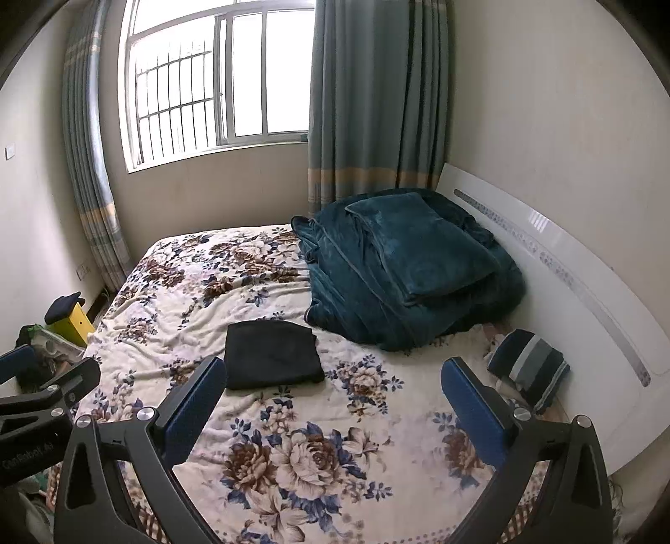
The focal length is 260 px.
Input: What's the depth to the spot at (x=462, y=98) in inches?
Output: 39.6 inches
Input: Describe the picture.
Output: A robot gripper is over a bed with a floral sheet, holding a folded black cloth, a dark teal blanket and a striped bundle, with a curtained window behind.
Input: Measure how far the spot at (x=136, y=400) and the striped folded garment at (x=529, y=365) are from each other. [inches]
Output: 44.2 inches
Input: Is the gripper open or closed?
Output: It is open
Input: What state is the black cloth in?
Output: The black cloth is folded and lying flat.
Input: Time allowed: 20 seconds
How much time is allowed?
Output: 20 seconds
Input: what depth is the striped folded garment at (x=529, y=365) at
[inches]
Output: 21.8 inches
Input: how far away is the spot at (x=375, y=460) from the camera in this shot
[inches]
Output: 18.8 inches
